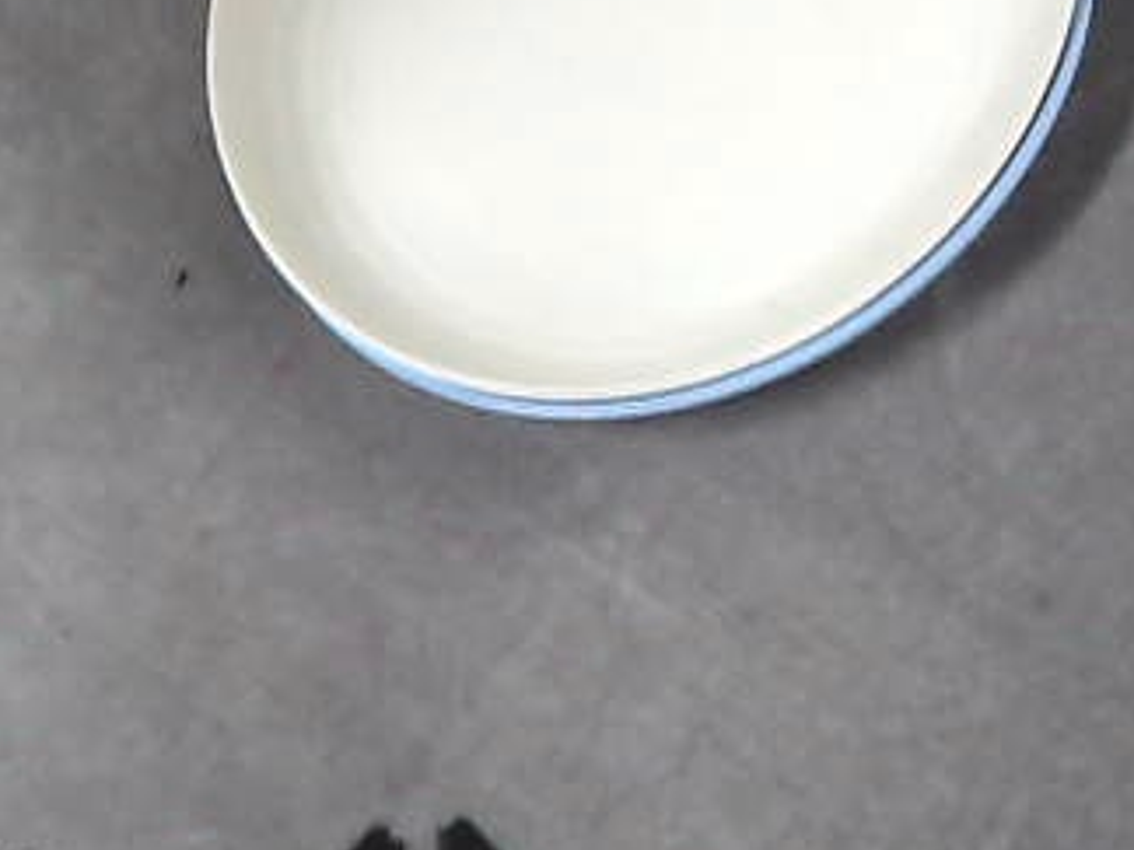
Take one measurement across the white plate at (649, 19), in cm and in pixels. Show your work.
Physical span ≈ 20.5 cm
Edge pixels: (208, 41), (1083, 41)
Apparent span = 1083 − 208 = 875 px
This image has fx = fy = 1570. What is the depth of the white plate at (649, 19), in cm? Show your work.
Depth = focal length × physical span ÷ apparent span = 1570 × 20.5 ÷ 875 = 36.8 cm
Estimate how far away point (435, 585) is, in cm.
36.8
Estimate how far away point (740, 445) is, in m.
0.351
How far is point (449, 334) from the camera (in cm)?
36.9
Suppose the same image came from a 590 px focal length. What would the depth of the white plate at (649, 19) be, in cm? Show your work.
Depth = focal length × physical span ÷ apparent span = 590 × 20.5 ÷ 875 = 13.8 cm
